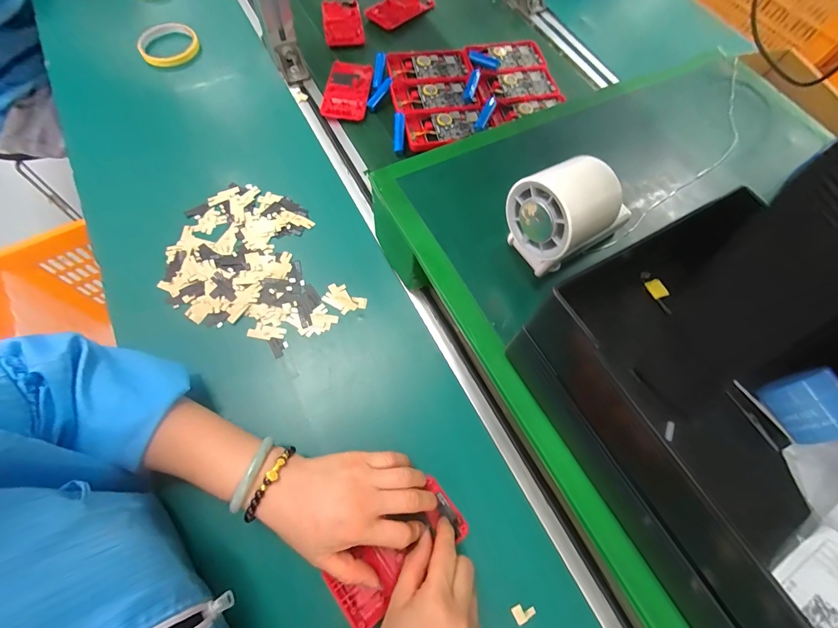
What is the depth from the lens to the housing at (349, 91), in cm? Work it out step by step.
Opposite edges: (350, 62), (341, 120)
True span across the view ≈ 8.7 cm
Span in the image = √((350 - 341)² + (120 - 62)²) = 59 px
Focal length ≈ 380 px
Depth = focal length · true span / span in the image = 380 · 8.7 / 59 = 56.0 cm
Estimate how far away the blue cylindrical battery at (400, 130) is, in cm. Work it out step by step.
Opposite edges: (399, 112), (398, 154)
True span across the view ≈ 5.9 cm
Span in the image = √((399 - 398)² + (154 - 112)²) = 42 px
Depth = focal length · true span / span in the image = 380 · 5.9 / 42 = 53.4 cm
